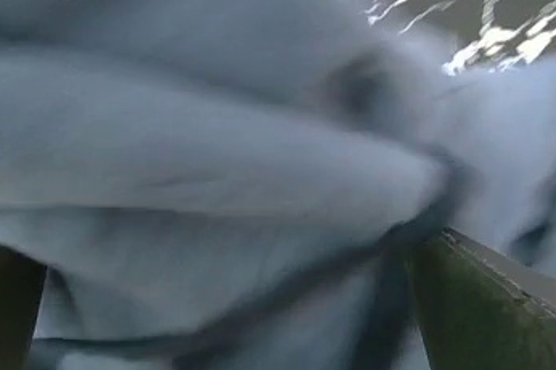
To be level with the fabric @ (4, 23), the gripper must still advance 0.8 cm.
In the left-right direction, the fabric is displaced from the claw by 3.9 cm left.
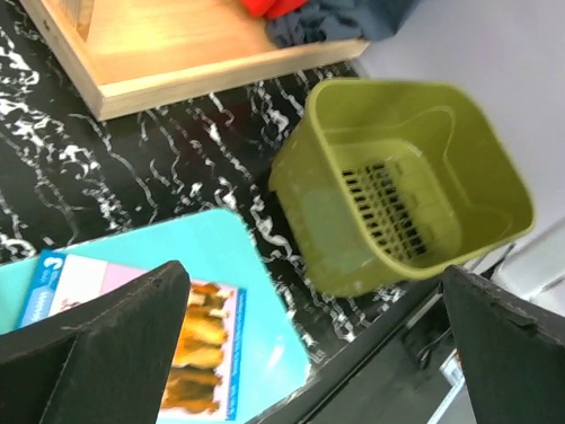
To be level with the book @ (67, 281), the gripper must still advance 15.2 cm.
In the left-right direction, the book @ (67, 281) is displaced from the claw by 26.5 cm left.
